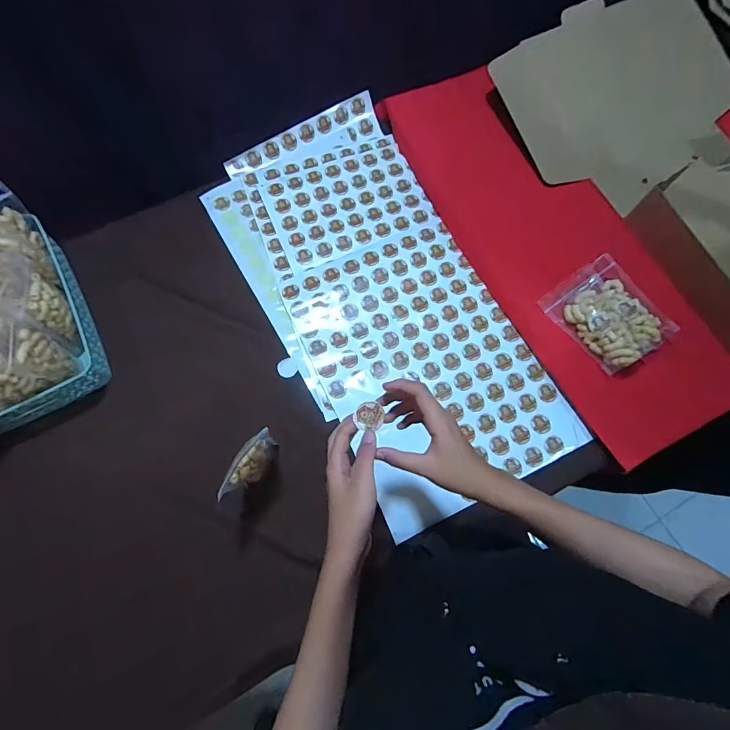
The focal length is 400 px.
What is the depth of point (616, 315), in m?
0.624
